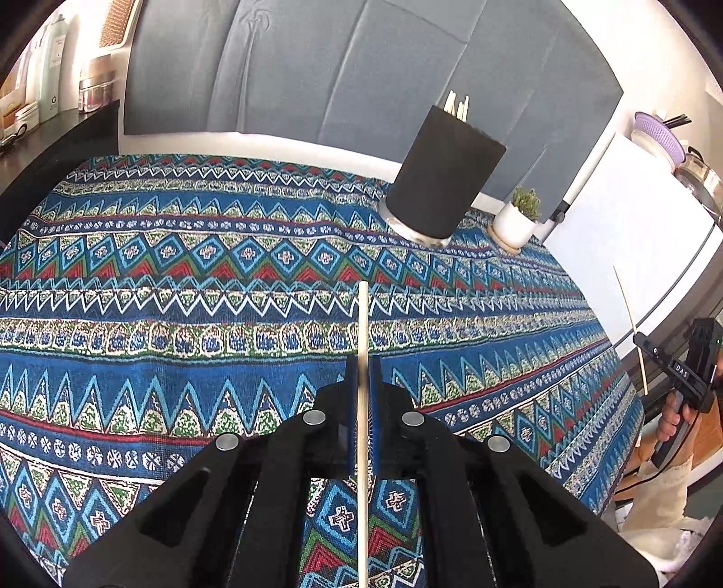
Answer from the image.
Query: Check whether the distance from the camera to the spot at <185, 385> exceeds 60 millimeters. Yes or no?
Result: yes
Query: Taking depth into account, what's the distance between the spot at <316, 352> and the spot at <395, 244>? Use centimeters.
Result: Roughly 18.0 centimeters.
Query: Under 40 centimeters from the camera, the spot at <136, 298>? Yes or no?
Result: yes
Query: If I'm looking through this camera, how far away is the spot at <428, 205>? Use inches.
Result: Approximately 12.6 inches.
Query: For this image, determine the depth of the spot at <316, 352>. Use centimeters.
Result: I'd estimate 19.2 centimeters.
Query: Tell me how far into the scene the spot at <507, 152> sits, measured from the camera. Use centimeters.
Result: About 55.0 centimeters.
